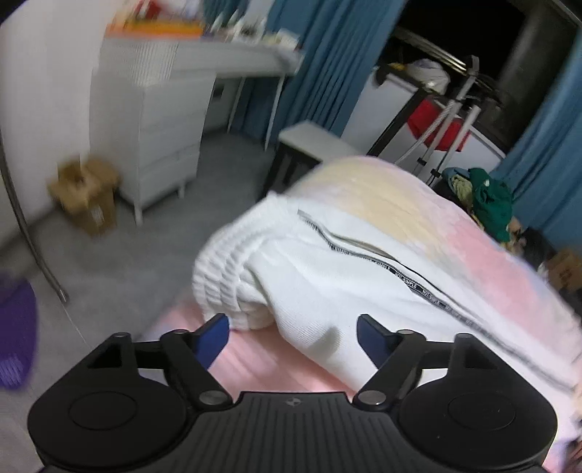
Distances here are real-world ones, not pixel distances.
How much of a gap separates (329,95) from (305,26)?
596 millimetres

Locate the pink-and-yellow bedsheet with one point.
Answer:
(515,291)

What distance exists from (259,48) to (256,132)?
955 millimetres

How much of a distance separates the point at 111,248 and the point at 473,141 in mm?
2312

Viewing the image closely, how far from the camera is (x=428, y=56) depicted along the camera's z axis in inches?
61.47

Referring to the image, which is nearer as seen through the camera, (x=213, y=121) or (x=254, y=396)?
(x=254, y=396)

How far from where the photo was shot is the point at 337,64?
1.603 m

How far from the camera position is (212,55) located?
91.5cm

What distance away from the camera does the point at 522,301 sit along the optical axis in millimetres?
534

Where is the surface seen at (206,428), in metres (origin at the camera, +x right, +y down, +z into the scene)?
(-0.019, 0.039, 0.047)

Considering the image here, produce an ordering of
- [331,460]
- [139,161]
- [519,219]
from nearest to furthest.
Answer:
[331,460] < [139,161] < [519,219]

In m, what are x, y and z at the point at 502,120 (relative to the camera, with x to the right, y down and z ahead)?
(1.557, -0.960, 1.408)

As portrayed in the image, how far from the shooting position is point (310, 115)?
1.890 metres

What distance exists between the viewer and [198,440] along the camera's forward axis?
44 millimetres

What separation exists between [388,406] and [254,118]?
7.504 feet

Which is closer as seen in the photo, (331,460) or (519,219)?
(331,460)

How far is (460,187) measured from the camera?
1455mm

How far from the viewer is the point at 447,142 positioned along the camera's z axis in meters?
1.280
